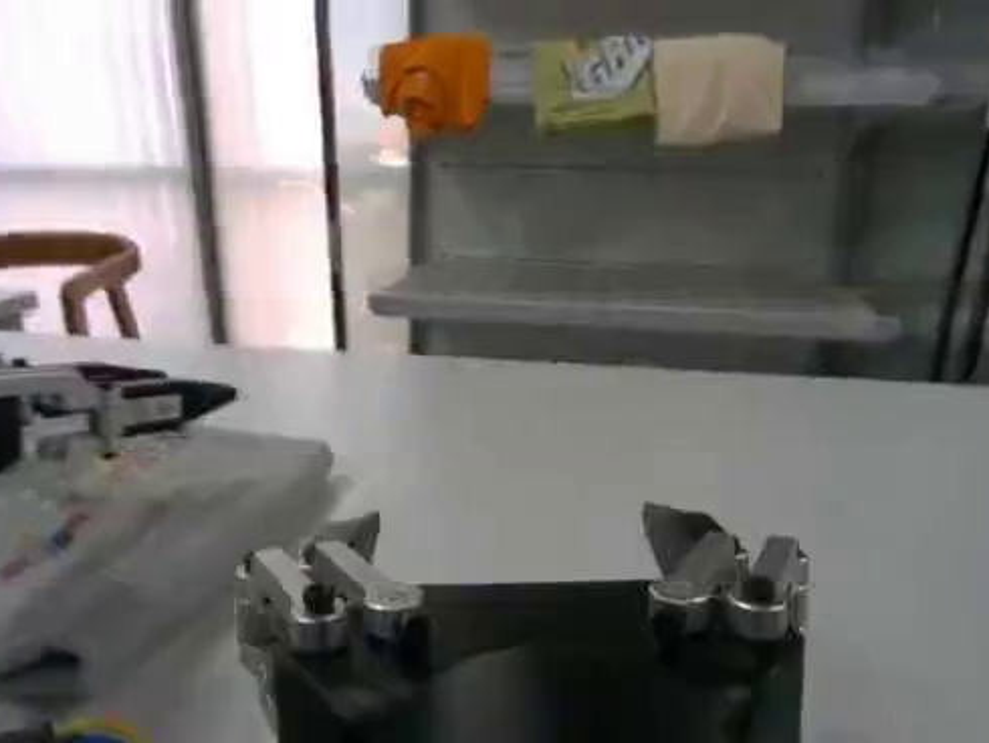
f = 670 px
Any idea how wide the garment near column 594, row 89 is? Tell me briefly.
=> Approximately 18.3 cm.
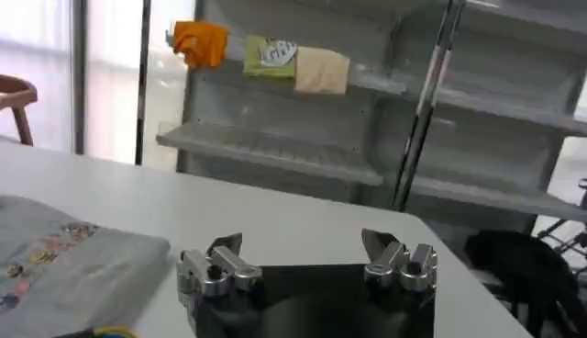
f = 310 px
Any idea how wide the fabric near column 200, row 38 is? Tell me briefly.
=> Approximately 19.0 cm.
